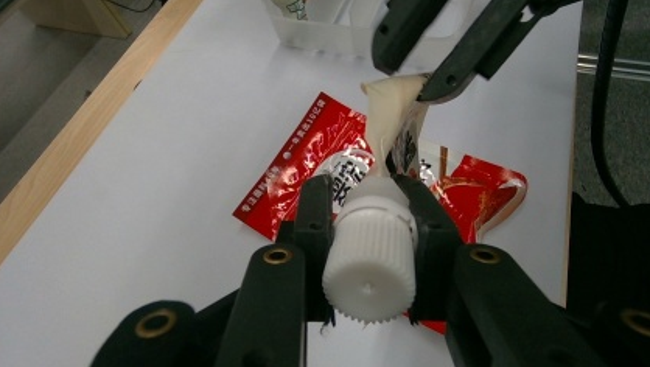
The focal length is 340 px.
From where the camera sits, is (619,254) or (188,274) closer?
(188,274)

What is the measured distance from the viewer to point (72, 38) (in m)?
1.517

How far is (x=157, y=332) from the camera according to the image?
0.055 m

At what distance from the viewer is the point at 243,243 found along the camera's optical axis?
12.21 inches

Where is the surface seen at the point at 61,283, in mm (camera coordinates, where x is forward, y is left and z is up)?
(317, 251, -96)

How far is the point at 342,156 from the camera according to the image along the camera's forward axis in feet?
1.087

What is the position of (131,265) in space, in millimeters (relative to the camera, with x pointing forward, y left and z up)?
(316, 183, -77)

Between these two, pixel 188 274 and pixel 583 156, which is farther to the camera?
pixel 583 156

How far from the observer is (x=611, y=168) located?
2.860ft

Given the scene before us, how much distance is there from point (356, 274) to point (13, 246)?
457 mm

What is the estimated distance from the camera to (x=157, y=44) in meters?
0.492

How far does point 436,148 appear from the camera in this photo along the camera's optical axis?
31.6 cm

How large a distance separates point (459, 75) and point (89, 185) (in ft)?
1.302

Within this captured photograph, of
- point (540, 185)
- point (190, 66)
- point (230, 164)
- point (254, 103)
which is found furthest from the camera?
point (190, 66)

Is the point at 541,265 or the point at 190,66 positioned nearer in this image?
the point at 541,265

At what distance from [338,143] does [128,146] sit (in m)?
0.244

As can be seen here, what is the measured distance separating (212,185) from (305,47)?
203mm

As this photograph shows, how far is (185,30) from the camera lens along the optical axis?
469 mm

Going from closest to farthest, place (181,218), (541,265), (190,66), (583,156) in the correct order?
(541,265), (181,218), (190,66), (583,156)

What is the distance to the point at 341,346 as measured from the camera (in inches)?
10.24

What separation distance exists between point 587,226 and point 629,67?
0.955 metres

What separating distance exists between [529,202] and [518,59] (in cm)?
17.1

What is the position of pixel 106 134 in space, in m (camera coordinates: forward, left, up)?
(0.397, 0.260, 0.058)
